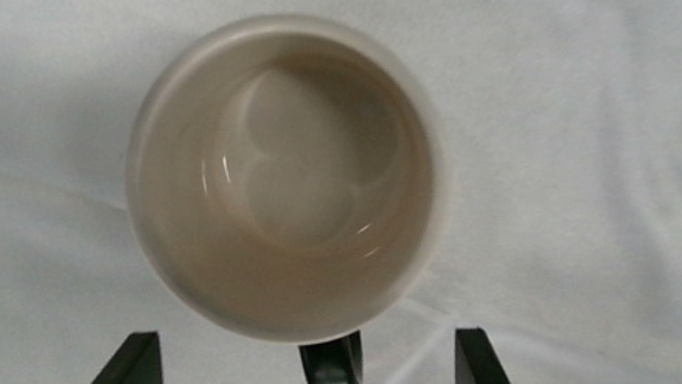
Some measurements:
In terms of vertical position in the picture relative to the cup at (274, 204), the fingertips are further down.
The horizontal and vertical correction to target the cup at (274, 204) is 0.021 m to the left and 0.015 m up.
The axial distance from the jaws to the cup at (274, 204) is 0.100 m.
